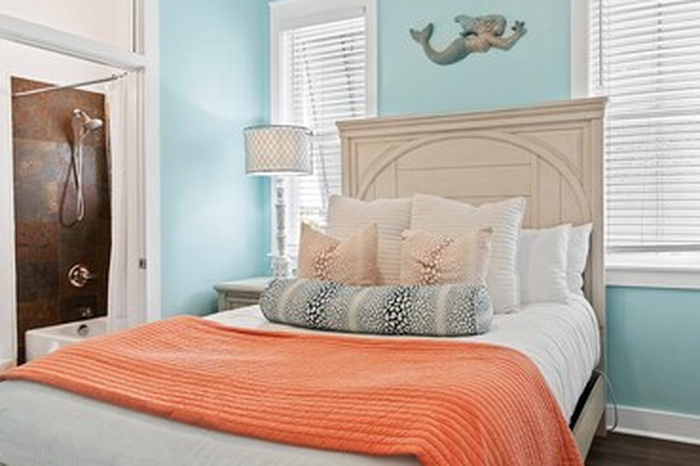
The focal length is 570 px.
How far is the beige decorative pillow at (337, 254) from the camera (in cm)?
243.2
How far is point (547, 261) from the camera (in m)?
2.600
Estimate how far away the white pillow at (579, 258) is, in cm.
278.1
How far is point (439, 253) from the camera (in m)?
2.256
